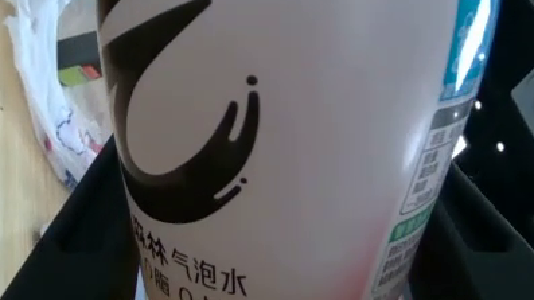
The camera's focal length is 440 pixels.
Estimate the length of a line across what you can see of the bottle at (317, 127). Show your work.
Physical size ≈ 5.4 cm
Edges: (115, 127), (462, 127)
Size in pixels = 462 - 115 = 347 px
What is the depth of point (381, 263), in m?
0.073
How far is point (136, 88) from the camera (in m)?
0.065
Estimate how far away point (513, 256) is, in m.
0.078
